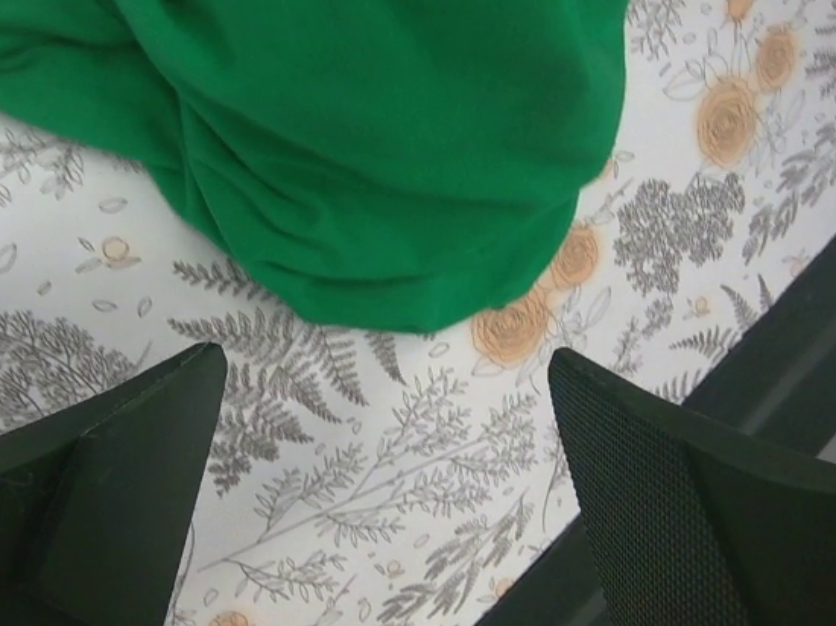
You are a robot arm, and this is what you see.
Operator: Would a 0.06 metres advance of the TCP along its approach vector fall short of the green cloth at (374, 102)? Return a boolean.
Robot: false
